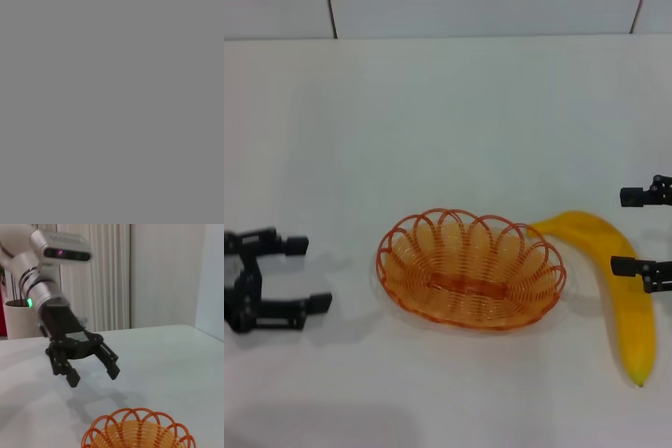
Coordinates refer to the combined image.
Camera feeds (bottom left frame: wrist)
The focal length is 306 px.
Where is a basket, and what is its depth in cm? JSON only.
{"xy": [141, 442], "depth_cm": 38.4}
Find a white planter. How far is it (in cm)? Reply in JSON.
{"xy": [20, 317], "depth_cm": 238.7}
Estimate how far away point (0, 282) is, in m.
2.760
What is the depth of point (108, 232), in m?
1.452
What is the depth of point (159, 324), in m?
1.254
